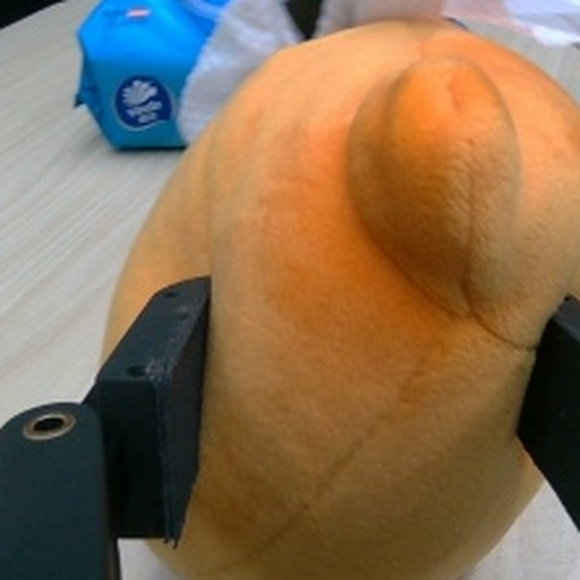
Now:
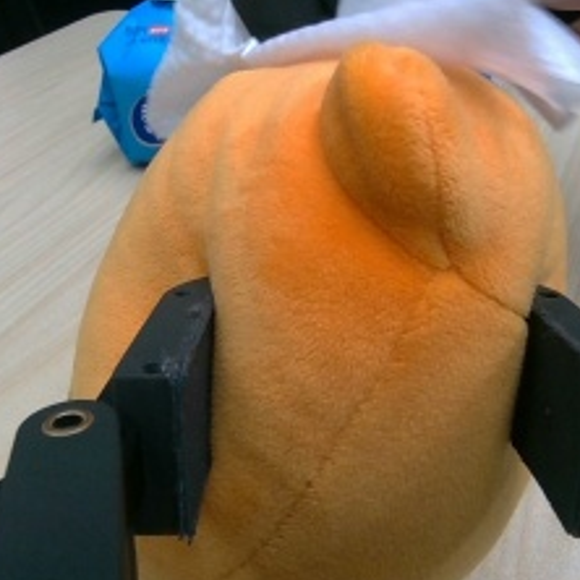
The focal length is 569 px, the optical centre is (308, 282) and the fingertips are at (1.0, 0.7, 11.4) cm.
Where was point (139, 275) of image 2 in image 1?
[168, 261]
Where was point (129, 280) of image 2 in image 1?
[159, 264]
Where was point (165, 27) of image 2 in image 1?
[145, 9]
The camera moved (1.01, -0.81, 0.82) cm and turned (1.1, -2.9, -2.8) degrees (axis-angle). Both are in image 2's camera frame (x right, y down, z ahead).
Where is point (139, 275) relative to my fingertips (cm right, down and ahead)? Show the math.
In image 1: (168, 261)
Lens distortion: small
With the camera's turn undone = (168, 261) rotated by (-1.1, 2.9, 2.8) degrees = (199, 266)
Shift in x = 199 - 139 = 60 px
Pixels from centre = 199 - 308 = -109 px
Depth = (focal length * move right - pixels from centre * move ahead) / shift = (569 * 1.01 - (-109) * 0.82) / 60 = (574.69 - (-89.38)) / 60 = 664.07 / 60 = 11.1 cm
Right of the camera = (x - centre x) * depth / focal length = (139 - 308) * 11.1 / 569 = -3.3 cm
Down from the camera = (y - centre y) * depth / focal length = (275 - 282) * 11.1 / 569 = -0.1 cm
From the fingertips = (right, down, depth) - fingertips = (-3.3, -0.1, 11.1) - (1.0, 0.7, 11.4) = (-4.3, -0.8, -0.3) cm
If I closed now, would that point be between the fingertips? maybe
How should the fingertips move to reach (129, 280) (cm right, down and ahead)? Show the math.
In image 1: (159, 264)
Lens distortion: small
With the camera's turn undone = (159, 264) rotated by (-1.1, 2.9, 2.8) degrees = (190, 269)
Shift in x = 190 - 129 = 61 px
Pixels from centre = 190 - 308 = -118 px
Depth = (focal length * move right - pixels from centre * move ahead) / shift = (569 * 1.01 - (-118) * 0.82) / 61 = (574.69 - (-96.76)) / 61 = 671.45 / 61 = 11.0 cm
Right of the camera = (x - centre x) * depth / focal length = (129 - 308) * 11.0 / 569 = -3.5 cm
Down from the camera = (y - centre y) * depth / focal length = (280 - 282) * 11.0 / 569 = 0.0 cm
From the fingertips = (right, down, depth) - fingertips = (-3.5, 0.0, 11.0) - (1.0, 0.7, 11.4) = (-4.5, -0.7, -0.4) cm
If I closed now, would that point be between the fingertips? maybe
